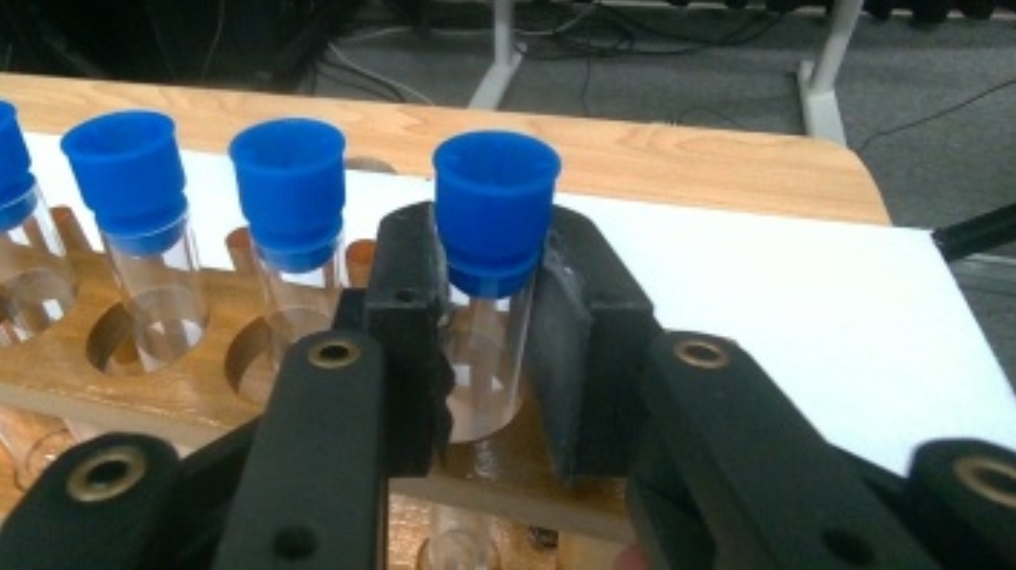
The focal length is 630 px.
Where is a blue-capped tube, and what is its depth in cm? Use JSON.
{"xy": [122, 148], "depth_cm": 9.9}
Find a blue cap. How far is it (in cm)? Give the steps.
Location: (499, 168)
Opposite edges: (497, 133), (497, 297)
Size in the image = 297 - 133 = 164 px
Actual size ~ 2.0 cm
Distance = focal length * actual size / size in the image = 630 * 2.0 / 164 = 7.7 cm
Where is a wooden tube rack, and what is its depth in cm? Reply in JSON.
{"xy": [177, 404], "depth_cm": 10.5}
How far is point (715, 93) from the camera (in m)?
1.532
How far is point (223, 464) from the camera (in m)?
0.065
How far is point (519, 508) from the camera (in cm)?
7.7
